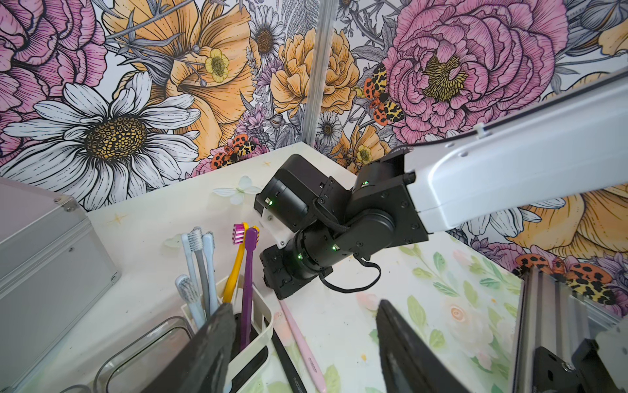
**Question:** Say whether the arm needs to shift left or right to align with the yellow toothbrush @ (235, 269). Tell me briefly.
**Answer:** Left for the yellow toothbrush @ (235, 269).

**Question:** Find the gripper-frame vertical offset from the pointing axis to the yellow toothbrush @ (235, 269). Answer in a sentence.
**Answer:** It's 11.0 cm down.

